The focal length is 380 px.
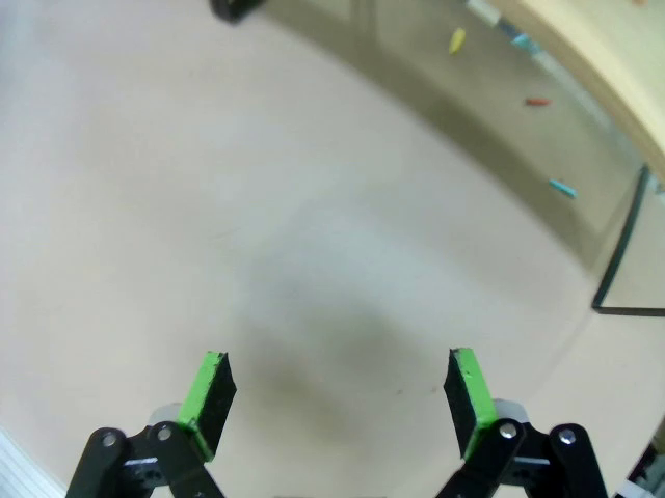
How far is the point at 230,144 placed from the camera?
257mm

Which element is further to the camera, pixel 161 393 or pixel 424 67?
pixel 424 67

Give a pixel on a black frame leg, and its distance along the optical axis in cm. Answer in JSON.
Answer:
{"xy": [615, 257], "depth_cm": 27.5}

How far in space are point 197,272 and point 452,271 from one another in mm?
182

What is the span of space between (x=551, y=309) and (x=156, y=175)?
32.5 centimetres

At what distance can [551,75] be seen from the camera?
0.286 meters

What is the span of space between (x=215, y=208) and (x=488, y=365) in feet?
0.766

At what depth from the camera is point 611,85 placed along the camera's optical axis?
0.111 metres

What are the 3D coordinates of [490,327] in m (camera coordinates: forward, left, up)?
(0.263, -0.119, -0.054)

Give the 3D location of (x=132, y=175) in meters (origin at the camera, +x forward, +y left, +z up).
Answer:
(0.250, 0.151, 0.060)

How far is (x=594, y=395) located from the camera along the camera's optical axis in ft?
0.870

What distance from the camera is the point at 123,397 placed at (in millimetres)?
240

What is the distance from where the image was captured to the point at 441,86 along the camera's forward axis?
0.896ft

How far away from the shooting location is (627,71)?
0.109m

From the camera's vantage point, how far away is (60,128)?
247mm

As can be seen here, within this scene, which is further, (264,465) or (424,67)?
(424,67)

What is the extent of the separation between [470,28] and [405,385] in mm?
311

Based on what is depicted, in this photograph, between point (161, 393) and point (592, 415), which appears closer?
point (161, 393)
